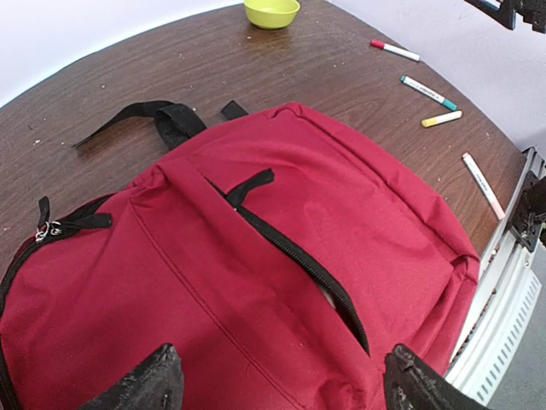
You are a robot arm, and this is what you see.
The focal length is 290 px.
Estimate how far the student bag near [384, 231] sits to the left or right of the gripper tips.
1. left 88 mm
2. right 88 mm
2
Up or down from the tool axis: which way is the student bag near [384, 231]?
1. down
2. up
1
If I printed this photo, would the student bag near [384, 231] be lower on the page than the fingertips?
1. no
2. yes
1
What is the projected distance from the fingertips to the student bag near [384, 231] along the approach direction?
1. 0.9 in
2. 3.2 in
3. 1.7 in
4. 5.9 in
4
